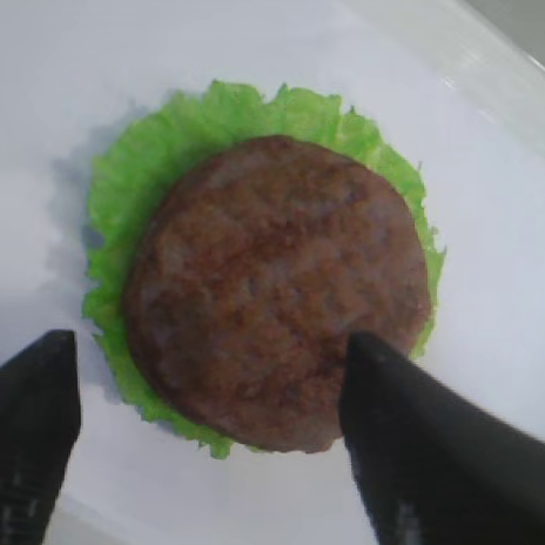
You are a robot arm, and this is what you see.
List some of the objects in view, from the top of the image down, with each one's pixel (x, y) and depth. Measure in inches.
1. green lettuce leaf: [130, 180], 6.8 in
2. brown burger patty: [246, 290], 6.3 in

